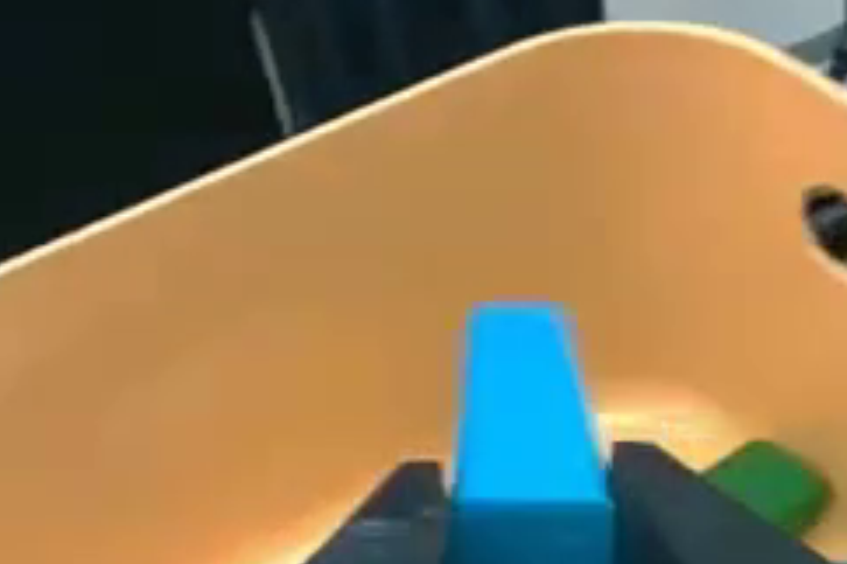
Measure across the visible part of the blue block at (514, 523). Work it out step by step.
Actual size ≈ 1.3 cm
Opposite edges: (449, 523), (610, 523)
Size in pixels = 610 − 449 = 161 px
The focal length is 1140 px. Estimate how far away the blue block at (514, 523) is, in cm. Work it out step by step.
Depth = focal length × actual size / size in pixels = 1140 × 1.3 / 161 = 9.2 cm
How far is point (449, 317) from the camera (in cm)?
30.9
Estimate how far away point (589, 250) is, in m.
0.309
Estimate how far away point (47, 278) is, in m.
0.259
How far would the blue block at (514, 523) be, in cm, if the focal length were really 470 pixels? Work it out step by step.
Depth = focal length × actual size / size in pixels = 470 × 1.3 / 161 = 3.8 cm
